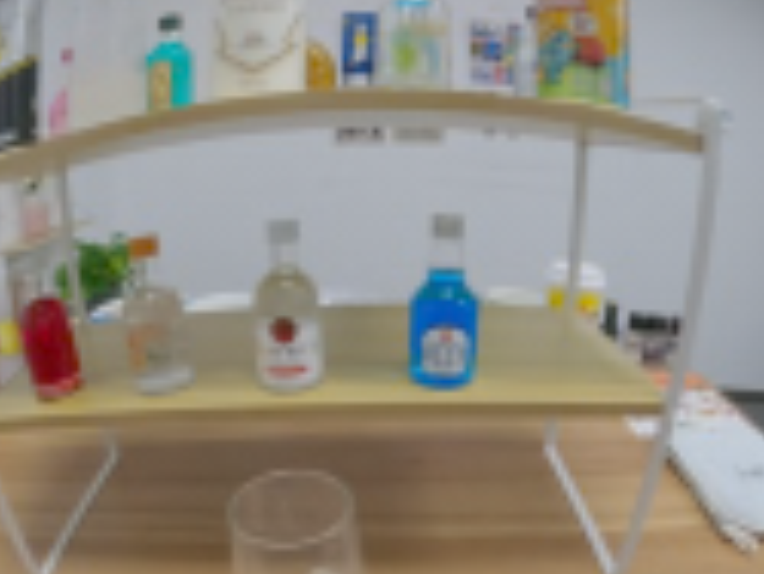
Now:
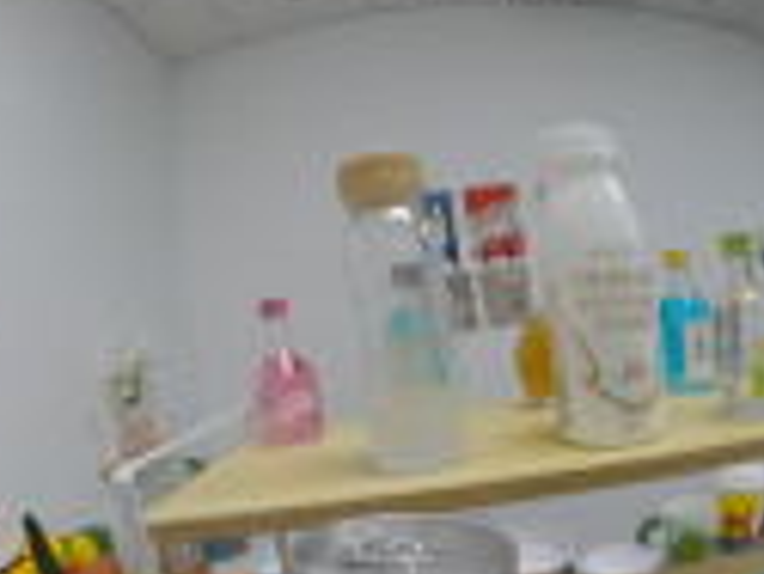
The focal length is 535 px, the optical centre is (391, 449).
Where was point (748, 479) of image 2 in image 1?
[580, 279]
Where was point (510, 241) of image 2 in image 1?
hidden
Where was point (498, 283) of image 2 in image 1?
hidden
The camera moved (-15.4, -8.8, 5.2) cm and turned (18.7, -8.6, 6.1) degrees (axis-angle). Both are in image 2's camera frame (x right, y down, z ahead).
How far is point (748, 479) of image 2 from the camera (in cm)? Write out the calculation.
Match in image 1: (580, 279)
Lens distortion: too large to triangulate
Depth by eye ≈ 63.8 cm
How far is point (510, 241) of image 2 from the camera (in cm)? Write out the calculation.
Match in image 1: hidden, so can't triangulate
Depth by eye ≈ 190.4 cm
